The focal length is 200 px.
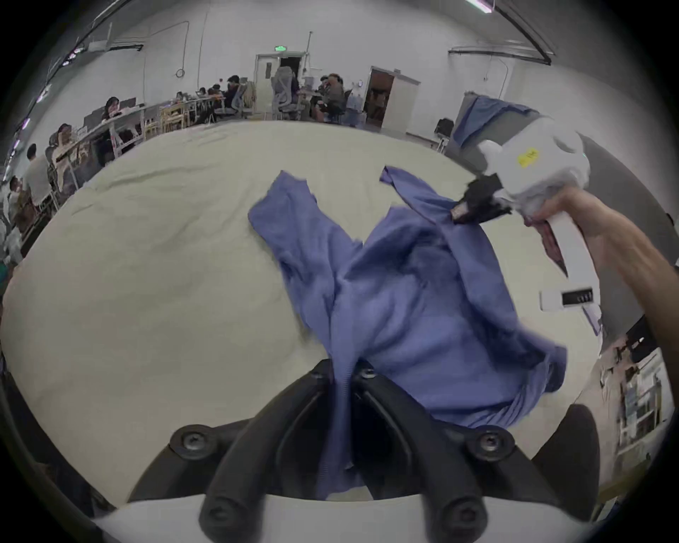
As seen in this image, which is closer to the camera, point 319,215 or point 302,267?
point 302,267

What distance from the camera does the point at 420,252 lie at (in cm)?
24.6

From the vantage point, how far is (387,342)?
17.0 cm

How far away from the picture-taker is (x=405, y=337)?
0.181m

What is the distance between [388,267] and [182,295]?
0.232 m

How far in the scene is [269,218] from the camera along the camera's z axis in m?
0.252

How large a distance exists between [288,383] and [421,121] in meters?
8.201

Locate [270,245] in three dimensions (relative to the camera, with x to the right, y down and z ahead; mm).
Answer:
(-82, -31, 225)

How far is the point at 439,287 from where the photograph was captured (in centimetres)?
22.7

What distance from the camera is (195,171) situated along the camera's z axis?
1.151 feet

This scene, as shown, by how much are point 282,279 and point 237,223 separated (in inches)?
4.72

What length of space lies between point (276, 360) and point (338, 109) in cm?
451.6

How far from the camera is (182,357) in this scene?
0.420ft

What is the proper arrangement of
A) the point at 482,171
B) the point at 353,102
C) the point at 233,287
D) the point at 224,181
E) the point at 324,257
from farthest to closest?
1. the point at 353,102
2. the point at 482,171
3. the point at 224,181
4. the point at 324,257
5. the point at 233,287

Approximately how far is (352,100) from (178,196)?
6.637 m

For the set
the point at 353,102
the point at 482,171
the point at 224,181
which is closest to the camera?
the point at 224,181

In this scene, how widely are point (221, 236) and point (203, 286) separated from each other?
0.079 meters

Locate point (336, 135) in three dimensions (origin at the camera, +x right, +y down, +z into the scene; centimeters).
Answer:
(-1.4, -61.9, 77.8)

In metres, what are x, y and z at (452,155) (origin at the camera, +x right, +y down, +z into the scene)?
(0.751, -0.780, 1.065)

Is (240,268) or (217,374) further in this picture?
(240,268)

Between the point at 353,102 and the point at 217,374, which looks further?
the point at 353,102

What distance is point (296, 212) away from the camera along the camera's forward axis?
0.260m

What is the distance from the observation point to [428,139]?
6018mm
